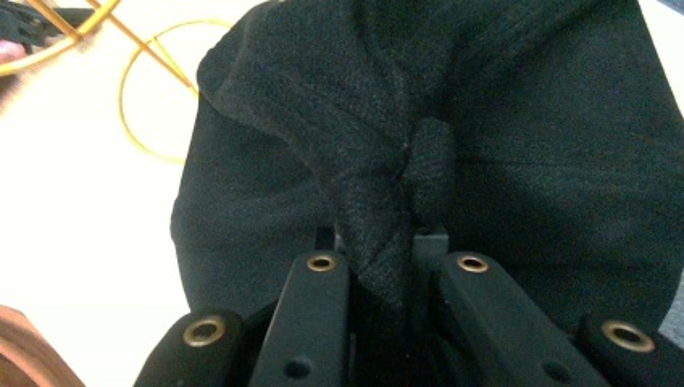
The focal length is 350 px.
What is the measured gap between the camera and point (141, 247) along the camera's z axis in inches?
13.35

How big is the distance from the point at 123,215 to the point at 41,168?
0.364 feet

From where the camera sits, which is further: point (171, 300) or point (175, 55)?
point (175, 55)

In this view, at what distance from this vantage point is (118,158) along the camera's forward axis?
359 mm

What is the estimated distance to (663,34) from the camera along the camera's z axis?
328 millimetres

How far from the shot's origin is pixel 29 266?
346mm

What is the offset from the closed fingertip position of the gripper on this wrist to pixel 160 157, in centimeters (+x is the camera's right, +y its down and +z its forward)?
(-19.2, -4.3, 24.2)

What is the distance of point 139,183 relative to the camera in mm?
352

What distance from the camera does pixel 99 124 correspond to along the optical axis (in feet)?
1.21

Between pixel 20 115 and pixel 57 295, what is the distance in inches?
8.00

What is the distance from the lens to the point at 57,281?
0.34 meters

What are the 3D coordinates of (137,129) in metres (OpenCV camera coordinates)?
(-0.211, -0.066, 0.362)

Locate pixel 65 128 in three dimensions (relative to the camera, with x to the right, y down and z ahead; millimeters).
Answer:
(-295, -69, 372)

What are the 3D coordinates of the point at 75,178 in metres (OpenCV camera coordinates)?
(-0.275, -0.015, 0.360)

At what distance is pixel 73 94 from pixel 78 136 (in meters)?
0.05

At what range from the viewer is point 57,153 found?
0.37 meters

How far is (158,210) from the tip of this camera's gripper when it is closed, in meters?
0.30

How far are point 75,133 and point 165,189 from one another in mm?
126

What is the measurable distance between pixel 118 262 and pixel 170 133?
136mm

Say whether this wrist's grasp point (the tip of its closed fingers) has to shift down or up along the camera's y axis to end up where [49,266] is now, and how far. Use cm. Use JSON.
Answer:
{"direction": "down", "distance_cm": 6.7}

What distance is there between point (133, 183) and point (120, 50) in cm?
15.3

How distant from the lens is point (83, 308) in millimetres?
332
